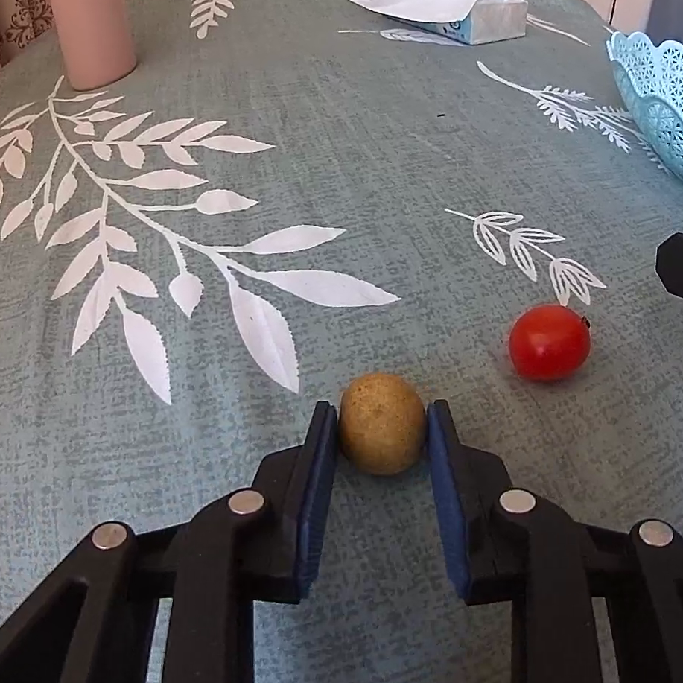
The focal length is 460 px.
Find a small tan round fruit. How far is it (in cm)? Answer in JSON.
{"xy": [381, 422], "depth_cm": 11.3}
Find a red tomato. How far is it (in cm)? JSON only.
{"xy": [549, 343], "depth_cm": 13.6}
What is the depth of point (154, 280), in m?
0.168
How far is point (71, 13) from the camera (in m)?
0.246
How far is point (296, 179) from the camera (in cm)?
21.5
